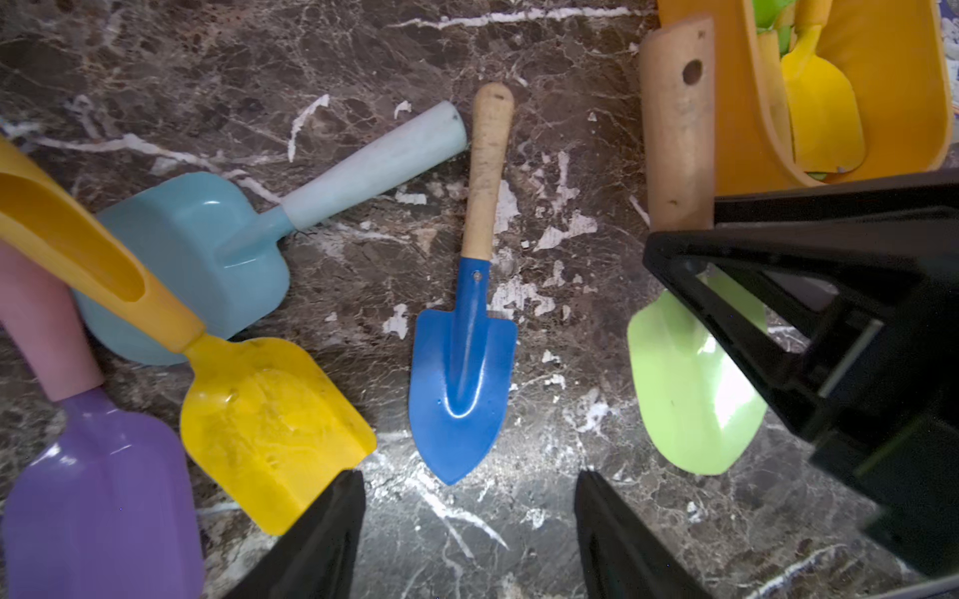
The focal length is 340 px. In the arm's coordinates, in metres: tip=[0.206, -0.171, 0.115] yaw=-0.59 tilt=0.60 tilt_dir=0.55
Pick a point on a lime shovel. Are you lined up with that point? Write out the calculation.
Lime shovel: at (701, 404)
Spot straight below the gripper: (418, 404)
Gap right in the image ~ 0.124 m
Gap up in the image ~ 0.007 m
Image right, in the arm's axes = (cos(yaw), sin(yaw)) = (cos(-0.59), sin(-0.59)) = (0.831, -0.556)
Image up, in the arm's axes = (-sin(yaw), cos(yaw)) = (0.556, 0.831)
Move = gap right * image right + gap up * image up = 0.124 * (0.831, -0.556) + 0.007 * (0.556, 0.831) = (0.107, -0.063) m
Goal = tip + move = (0.206, -0.171) + (0.107, -0.063) = (0.313, -0.234) m
Length of the move = sqrt(0.107**2 + (-0.063)**2) = 0.124 m
Lined up (within 0.02 m)? 0.124 >= 0.02, so no
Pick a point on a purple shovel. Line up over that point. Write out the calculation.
Purple shovel: at (101, 535)
Spot straight below the gripper: (418, 404)
Gap right in the image ~ -0.139 m
Gap up in the image ~ -0.042 m
Image right, in the arm's axes = (cos(yaw), sin(yaw)) = (cos(-0.59), sin(-0.59)) = (0.831, -0.556)
Image up, in the arm's axes = (-sin(yaw), cos(yaw)) = (0.556, 0.831)
Move = gap right * image right + gap up * image up = -0.139 * (0.831, -0.556) + (-0.042) * (0.556, 0.831) = (-0.139, 0.042) m
Goal = tip + move = (0.206, -0.171) + (-0.139, 0.042) = (0.067, -0.129) m
Length of the move = sqrt((-0.139)**2 + 0.042**2) = 0.145 m
Lined up before the move (within 0.02 m)? 0.145 >= 0.02, so no
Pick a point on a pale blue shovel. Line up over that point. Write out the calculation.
Pale blue shovel: at (191, 227)
Spot straight below the gripper: (418, 404)
Gap right in the image ~ -0.112 m
Gap up in the image ~ 0.089 m
Image right, in the arm's axes = (cos(yaw), sin(yaw)) = (cos(-0.59), sin(-0.59)) = (0.831, -0.556)
Image up, in the arm's axes = (-sin(yaw), cos(yaw)) = (0.556, 0.831)
Move = gap right * image right + gap up * image up = -0.112 * (0.831, -0.556) + 0.089 * (0.556, 0.831) = (-0.044, 0.136) m
Goal = tip + move = (0.206, -0.171) + (-0.044, 0.136) = (0.162, -0.035) m
Length of the move = sqrt((-0.044)**2 + 0.136**2) = 0.143 m
Lined up before the move (within 0.02 m)? 0.143 >= 0.02, so no
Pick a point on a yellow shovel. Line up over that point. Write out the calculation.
Yellow shovel: at (274, 431)
Spot straight below the gripper: (418, 404)
Gap right in the image ~ -0.075 m
Gap up in the image ~ -0.010 m
Image right, in the arm's axes = (cos(yaw), sin(yaw)) = (cos(-0.59), sin(-0.59)) = (0.831, -0.556)
Image up, in the arm's axes = (-sin(yaw), cos(yaw)) = (0.556, 0.831)
Move = gap right * image right + gap up * image up = -0.075 * (0.831, -0.556) + (-0.010) * (0.556, 0.831) = (-0.068, 0.033) m
Goal = tip + move = (0.206, -0.171) + (-0.068, 0.033) = (0.138, -0.138) m
Length of the move = sqrt((-0.068)**2 + 0.033**2) = 0.076 m
Lined up before the move (within 0.02 m)? 0.076 >= 0.02, so no
